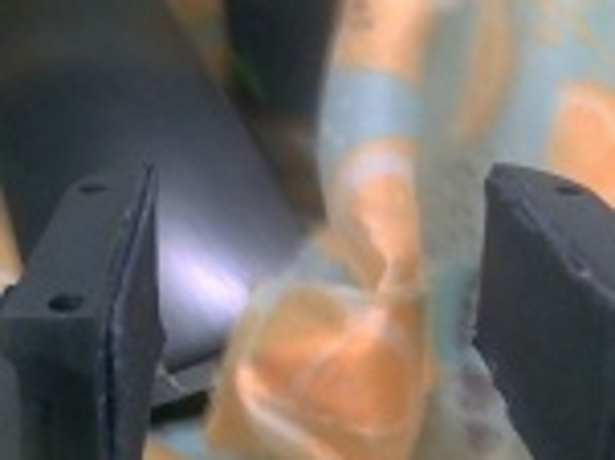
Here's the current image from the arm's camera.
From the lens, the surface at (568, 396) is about 3.3 in away.
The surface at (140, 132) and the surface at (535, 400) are 4.8 in apart.
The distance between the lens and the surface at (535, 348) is 3.5 in.
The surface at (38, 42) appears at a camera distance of 8.0 in.
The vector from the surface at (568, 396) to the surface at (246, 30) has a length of 5.1 in.
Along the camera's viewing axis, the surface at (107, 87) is 7.7 in out.
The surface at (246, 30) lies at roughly 7.6 in from the camera.
